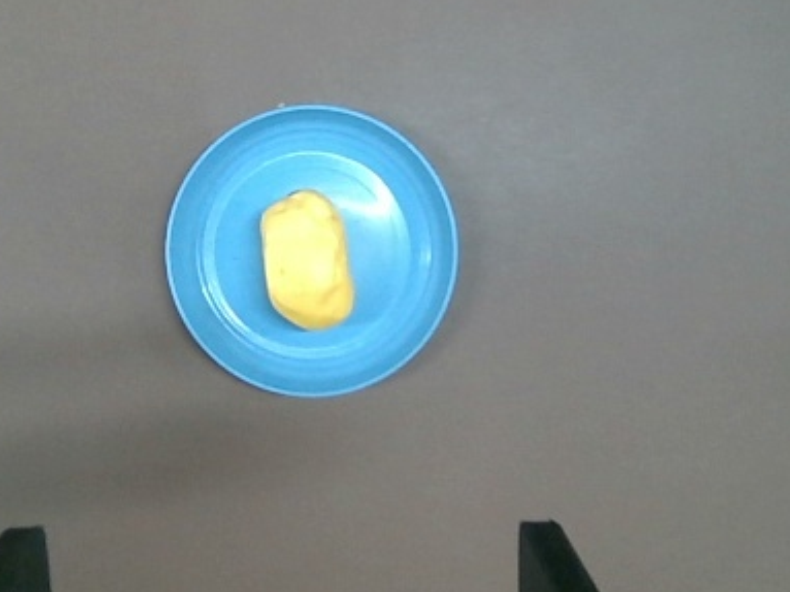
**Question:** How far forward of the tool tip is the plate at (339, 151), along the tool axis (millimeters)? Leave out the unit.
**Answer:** 397

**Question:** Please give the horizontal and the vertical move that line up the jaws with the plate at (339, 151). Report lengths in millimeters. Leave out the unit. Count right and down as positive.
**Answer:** [16, -80]

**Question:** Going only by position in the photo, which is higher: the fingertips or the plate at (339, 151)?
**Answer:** the plate at (339, 151)

